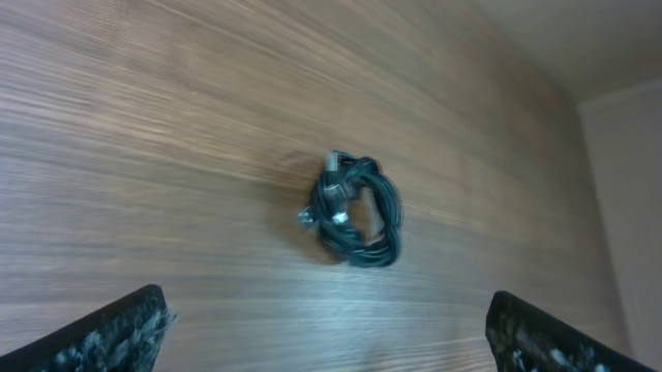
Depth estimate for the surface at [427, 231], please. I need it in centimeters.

34.2cm.

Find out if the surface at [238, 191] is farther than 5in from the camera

yes

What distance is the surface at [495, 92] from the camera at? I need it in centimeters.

Around 53.2cm.

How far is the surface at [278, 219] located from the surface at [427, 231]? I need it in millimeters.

172mm or so.

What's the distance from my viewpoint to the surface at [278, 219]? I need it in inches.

I'd say 9.4in.

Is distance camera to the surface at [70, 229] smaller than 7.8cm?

no

